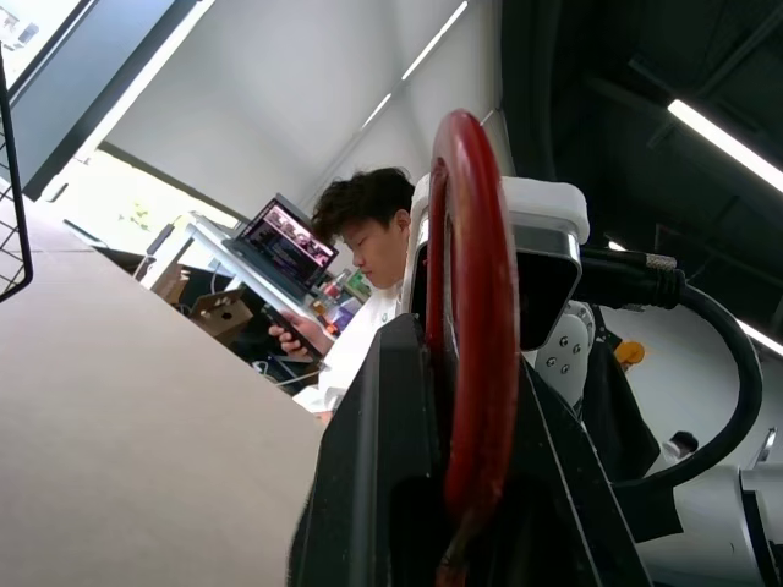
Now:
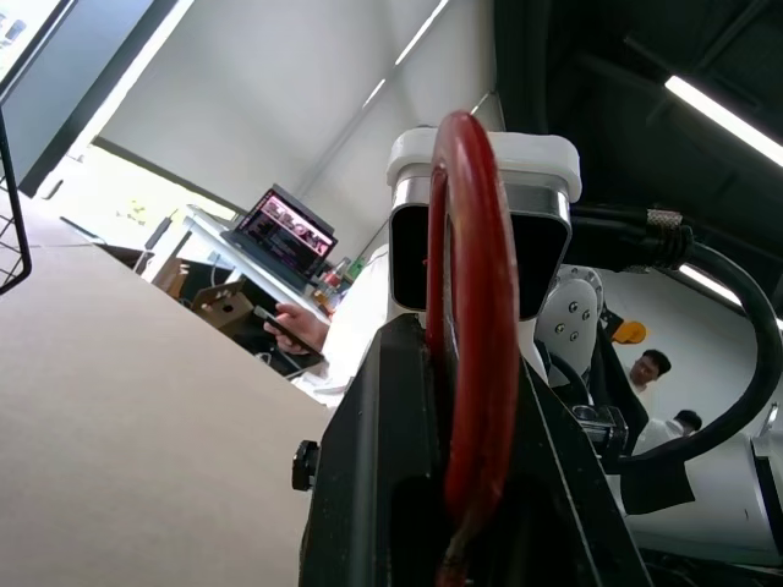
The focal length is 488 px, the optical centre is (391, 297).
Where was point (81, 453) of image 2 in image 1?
[74, 465]
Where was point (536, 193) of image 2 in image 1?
moved
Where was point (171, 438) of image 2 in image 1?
[166, 451]
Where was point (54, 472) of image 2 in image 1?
[46, 485]
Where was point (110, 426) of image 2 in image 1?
[105, 437]
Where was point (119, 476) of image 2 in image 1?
[111, 489]
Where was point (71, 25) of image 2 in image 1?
[84, 31]
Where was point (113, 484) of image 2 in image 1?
[105, 498]
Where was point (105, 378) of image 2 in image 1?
[102, 388]
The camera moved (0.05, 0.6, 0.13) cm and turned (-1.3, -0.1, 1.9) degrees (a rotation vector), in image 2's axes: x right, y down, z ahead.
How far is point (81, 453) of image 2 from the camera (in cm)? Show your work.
Match in image 1: (74, 465)
Lens distortion: small
Corrected for the turn = (74, 465) rotated by (1.3, 0.1, -1.9) degrees = (83, 463)
Shift in y = 463 - 453 = 10 px
Pixels from centre = 463 - 297 = 166 px
Depth = (focal length * move down - pixels from centre * move ahead) / shift = (488 * 0.6 - 166 * 0.13) / 10 = (292.8 - 21.58) / 10 = 271.22 / 10 = 27.1 cm
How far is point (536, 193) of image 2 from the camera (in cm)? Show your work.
Match in image 1: it moved, so can't triangulate
Estimated depth: about 12.4 cm
